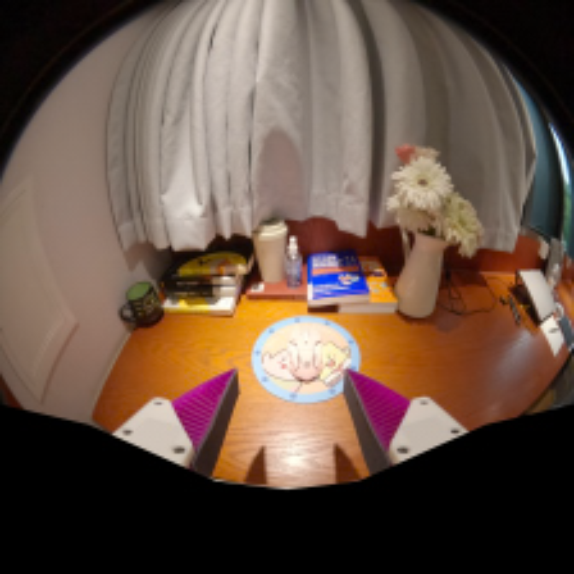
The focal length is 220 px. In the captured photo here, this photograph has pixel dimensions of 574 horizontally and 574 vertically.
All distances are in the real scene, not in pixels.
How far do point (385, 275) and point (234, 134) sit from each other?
1.667ft

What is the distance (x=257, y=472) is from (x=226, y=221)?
0.472m

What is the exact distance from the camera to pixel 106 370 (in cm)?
38.5

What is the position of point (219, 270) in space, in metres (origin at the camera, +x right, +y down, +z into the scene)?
(-0.176, -0.041, 0.558)

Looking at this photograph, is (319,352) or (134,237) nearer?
(319,352)

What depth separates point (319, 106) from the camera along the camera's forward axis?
41.2 cm

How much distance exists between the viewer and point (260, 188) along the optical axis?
17.10 inches

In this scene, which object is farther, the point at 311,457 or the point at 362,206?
the point at 362,206

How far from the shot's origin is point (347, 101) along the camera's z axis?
31.4 centimetres

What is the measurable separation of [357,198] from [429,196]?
157 millimetres

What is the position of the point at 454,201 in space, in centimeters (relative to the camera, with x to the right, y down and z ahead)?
(32.5, -16.5, 31.8)

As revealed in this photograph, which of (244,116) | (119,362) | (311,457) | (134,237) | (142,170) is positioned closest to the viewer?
(311,457)

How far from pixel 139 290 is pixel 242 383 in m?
0.355

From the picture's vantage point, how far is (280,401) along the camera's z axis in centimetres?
36.1

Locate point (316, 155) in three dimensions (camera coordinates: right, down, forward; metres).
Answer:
(0.073, -0.331, 0.494)

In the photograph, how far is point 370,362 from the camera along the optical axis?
0.411 meters

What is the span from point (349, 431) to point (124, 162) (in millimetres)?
758

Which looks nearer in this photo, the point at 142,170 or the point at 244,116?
the point at 244,116

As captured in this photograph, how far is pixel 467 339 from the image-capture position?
16.17 inches

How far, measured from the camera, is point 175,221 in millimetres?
403

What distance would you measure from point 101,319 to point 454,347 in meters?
0.849

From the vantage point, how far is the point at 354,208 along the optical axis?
43.2cm

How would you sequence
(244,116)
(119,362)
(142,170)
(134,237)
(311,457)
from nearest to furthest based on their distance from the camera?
1. (311,457)
2. (244,116)
3. (142,170)
4. (119,362)
5. (134,237)
